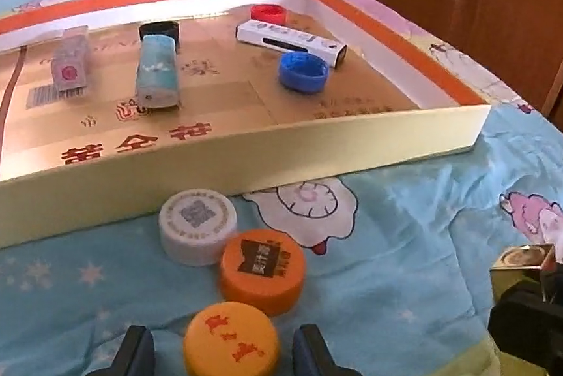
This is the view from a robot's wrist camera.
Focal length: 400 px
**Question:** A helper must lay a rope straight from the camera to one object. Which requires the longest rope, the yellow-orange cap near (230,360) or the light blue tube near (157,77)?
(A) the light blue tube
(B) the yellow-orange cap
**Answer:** (A)

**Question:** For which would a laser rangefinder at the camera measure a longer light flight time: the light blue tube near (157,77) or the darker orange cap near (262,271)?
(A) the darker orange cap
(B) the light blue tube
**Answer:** (B)

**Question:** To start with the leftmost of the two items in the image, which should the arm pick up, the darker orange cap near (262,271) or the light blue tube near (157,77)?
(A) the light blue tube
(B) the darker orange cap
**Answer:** (A)

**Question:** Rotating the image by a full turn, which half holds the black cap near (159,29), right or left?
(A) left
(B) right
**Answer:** (A)

